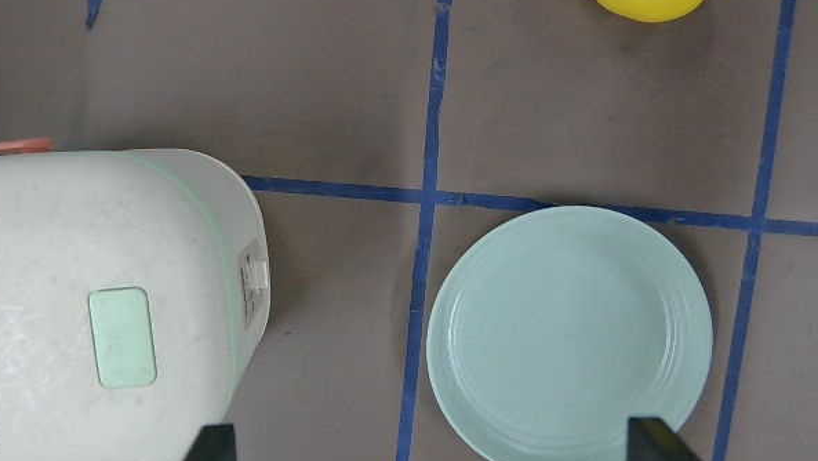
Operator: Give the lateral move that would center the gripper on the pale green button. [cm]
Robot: 12.8 left
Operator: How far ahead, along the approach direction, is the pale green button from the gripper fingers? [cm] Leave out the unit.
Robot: 12.3
